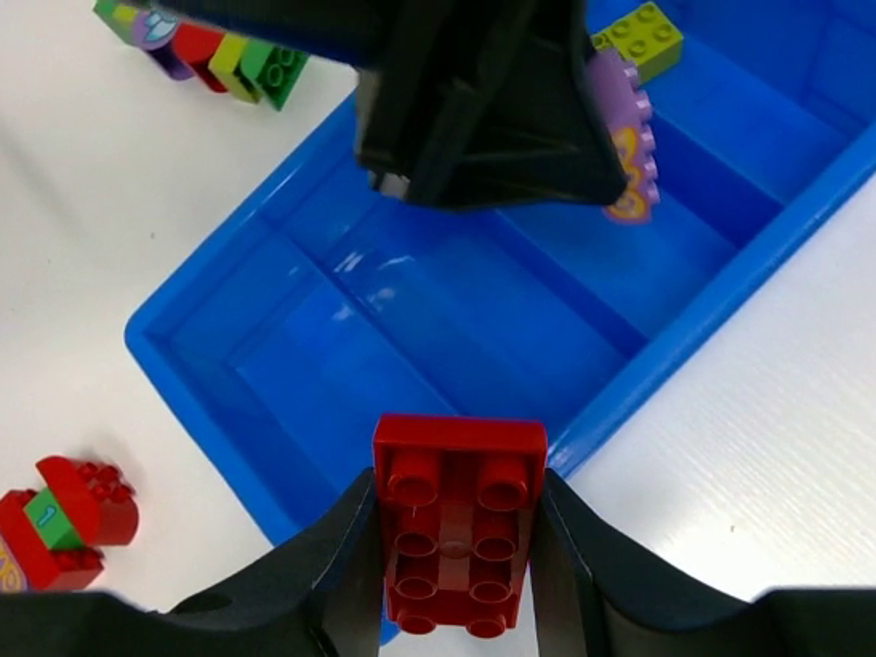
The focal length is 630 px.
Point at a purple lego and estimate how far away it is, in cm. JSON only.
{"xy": [623, 104], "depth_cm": 21.6}
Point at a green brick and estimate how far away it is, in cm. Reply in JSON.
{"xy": [44, 511], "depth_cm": 35.5}
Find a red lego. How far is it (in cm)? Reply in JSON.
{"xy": [460, 481], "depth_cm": 12.6}
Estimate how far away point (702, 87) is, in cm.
34.9
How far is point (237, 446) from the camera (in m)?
0.28
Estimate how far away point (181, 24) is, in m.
0.41
